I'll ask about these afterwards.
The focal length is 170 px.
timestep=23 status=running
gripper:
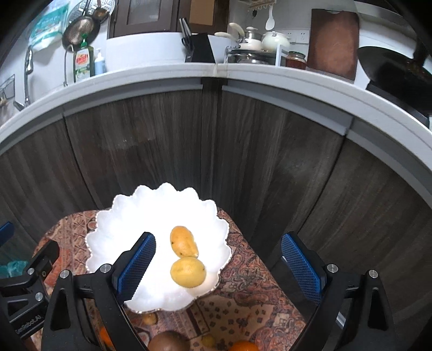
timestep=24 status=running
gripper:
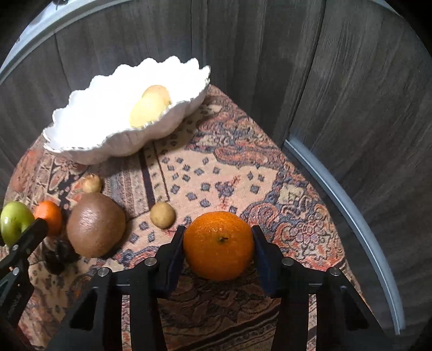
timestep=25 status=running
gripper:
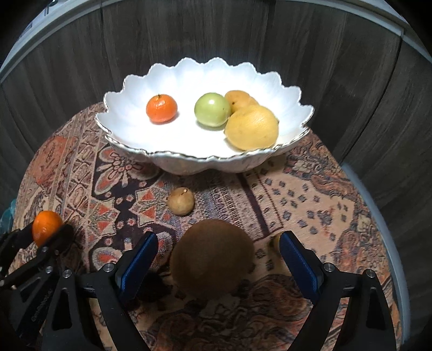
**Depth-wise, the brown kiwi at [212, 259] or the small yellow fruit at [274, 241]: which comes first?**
the brown kiwi

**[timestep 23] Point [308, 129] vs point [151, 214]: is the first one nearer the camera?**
yes

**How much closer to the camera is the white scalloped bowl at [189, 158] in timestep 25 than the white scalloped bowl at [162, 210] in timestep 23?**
25.5 cm

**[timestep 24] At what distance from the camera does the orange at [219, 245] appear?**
about 8.7 cm

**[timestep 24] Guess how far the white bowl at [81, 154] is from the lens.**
about 12.5 cm

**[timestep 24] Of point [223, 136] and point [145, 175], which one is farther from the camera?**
point [223, 136]

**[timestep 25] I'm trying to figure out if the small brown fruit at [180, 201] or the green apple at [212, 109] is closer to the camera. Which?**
the small brown fruit

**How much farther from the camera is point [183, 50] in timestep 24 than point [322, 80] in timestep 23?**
21.7 cm

